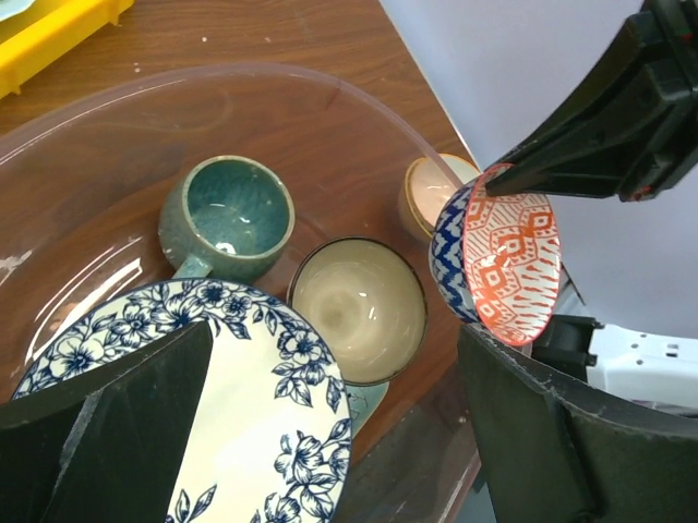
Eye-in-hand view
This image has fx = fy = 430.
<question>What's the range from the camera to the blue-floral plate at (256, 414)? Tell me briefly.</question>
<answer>0.309 m or so.</answer>
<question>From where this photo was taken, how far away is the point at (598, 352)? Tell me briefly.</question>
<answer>It's 0.411 m away.</answer>
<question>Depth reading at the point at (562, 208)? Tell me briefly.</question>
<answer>0.698 m.</answer>
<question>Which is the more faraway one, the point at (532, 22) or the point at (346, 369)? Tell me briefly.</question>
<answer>The point at (532, 22) is the farther one.</answer>
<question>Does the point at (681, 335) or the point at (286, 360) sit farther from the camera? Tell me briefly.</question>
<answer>The point at (681, 335) is further away.</answer>
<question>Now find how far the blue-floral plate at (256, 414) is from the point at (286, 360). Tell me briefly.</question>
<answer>Estimated: 0.044 m.</answer>
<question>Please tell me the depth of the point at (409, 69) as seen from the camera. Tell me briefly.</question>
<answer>Somewhere near 0.680 m.</answer>
